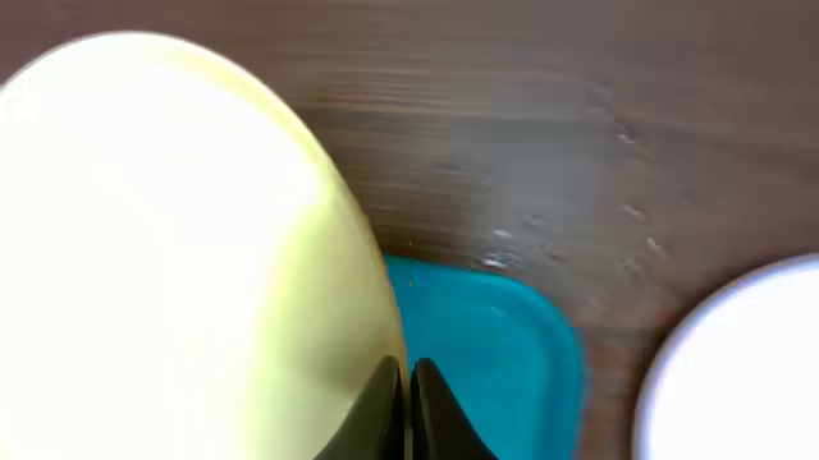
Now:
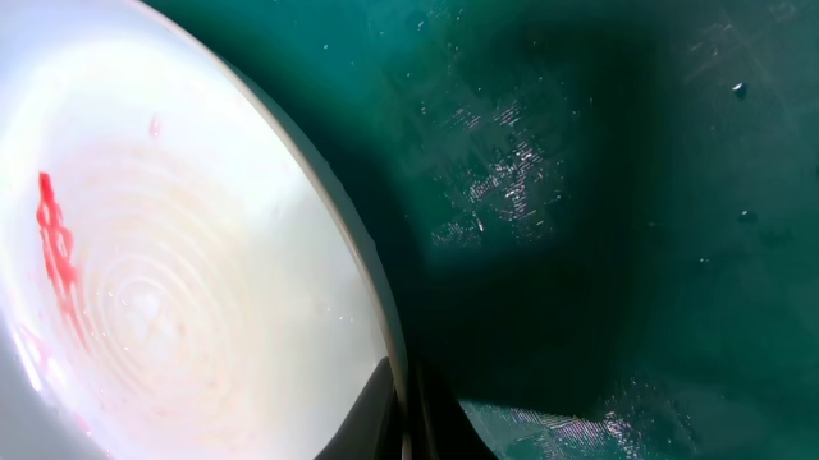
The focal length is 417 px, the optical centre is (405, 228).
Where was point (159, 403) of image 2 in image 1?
out of view
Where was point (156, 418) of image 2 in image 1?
out of view
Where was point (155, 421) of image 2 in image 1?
out of view
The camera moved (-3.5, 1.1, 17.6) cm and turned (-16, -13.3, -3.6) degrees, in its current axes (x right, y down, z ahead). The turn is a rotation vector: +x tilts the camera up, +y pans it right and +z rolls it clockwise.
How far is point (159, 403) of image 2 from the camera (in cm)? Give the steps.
Match in image 1: out of view, so can't triangulate
Depth ≈ 12.6 cm
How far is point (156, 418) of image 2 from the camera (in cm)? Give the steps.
Match in image 1: out of view, so can't triangulate
Depth ≈ 12.9 cm
